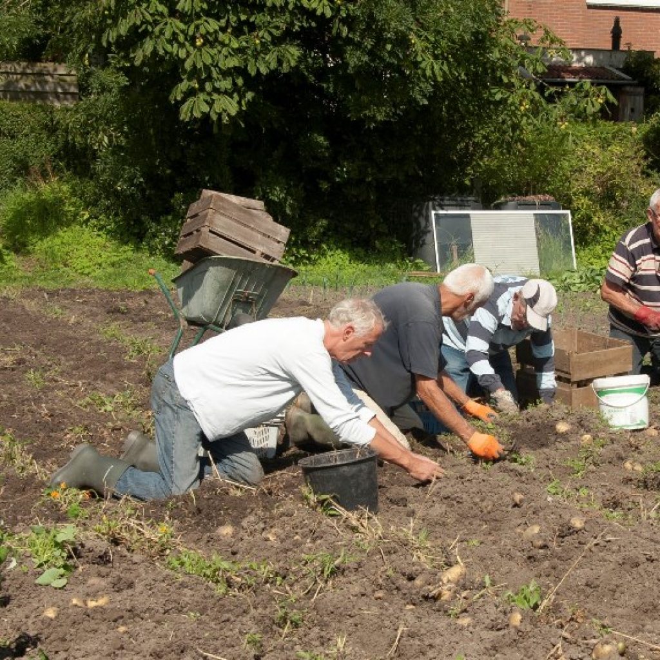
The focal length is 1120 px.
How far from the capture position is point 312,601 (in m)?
4.75

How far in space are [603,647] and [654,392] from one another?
466 centimetres

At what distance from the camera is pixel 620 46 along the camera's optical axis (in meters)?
26.9

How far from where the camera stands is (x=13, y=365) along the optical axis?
357 inches

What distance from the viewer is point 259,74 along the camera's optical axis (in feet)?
50.0

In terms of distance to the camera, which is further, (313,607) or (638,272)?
(638,272)

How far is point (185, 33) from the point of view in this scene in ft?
44.9

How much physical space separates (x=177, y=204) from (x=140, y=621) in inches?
451

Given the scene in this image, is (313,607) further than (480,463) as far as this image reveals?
No

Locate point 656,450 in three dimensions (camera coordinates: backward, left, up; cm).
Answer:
(-704, -205, -75)

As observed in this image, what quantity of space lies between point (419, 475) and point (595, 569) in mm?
1146

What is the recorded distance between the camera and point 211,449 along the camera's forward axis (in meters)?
6.25

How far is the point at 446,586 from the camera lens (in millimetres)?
4793

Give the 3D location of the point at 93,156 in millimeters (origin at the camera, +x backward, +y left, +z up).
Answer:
(-17250, 3635, 2666)

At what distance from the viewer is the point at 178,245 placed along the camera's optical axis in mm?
8328

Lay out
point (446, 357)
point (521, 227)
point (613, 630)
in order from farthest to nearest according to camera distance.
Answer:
point (521, 227) > point (446, 357) > point (613, 630)

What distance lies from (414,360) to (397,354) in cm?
32

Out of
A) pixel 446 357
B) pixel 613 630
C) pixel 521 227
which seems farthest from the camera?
pixel 521 227

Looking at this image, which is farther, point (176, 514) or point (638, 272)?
point (638, 272)

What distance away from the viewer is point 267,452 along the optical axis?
23.0ft

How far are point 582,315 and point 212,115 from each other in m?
5.10

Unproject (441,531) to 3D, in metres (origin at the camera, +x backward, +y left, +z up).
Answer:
(-5.52, -0.55, -0.99)

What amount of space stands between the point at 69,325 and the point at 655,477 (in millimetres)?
6393
